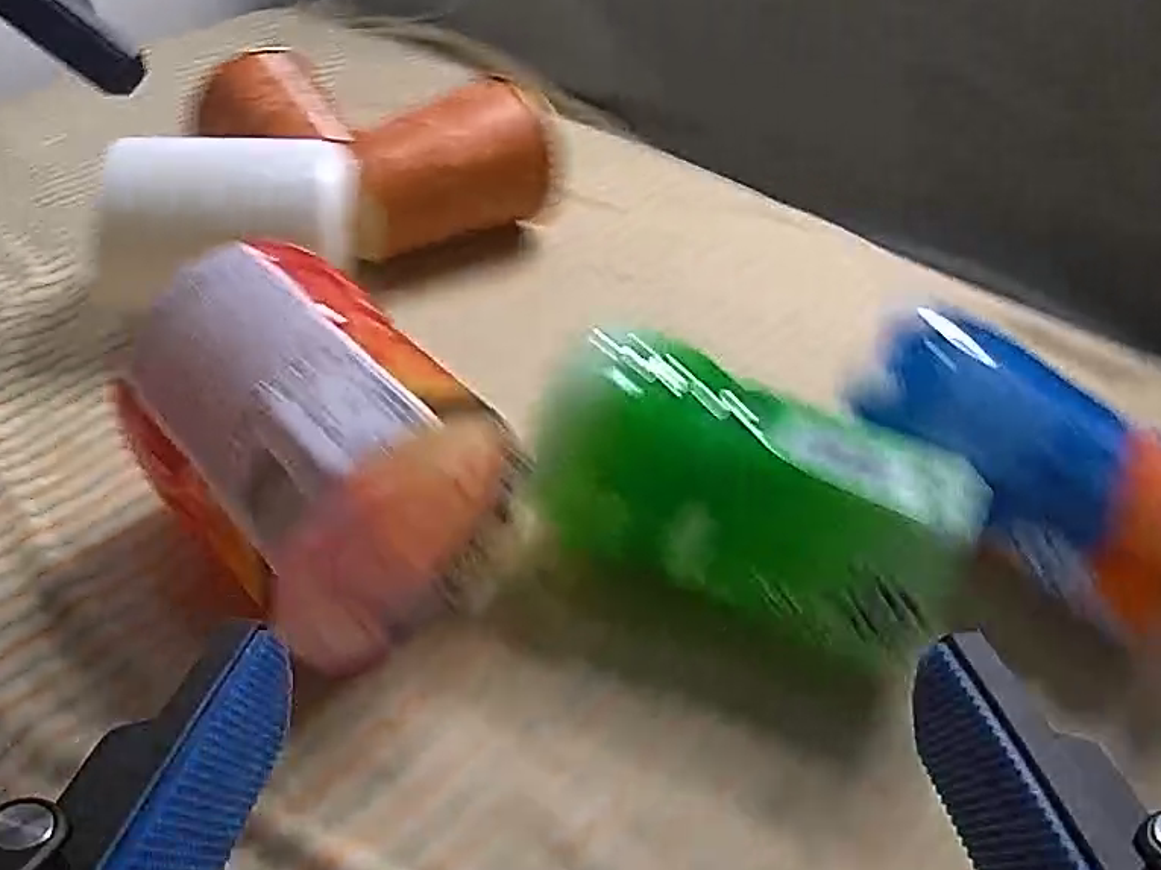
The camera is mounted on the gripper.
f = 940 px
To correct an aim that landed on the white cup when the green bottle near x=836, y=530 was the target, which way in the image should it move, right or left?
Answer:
right
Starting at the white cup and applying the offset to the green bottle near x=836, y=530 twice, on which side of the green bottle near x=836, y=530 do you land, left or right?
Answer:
right
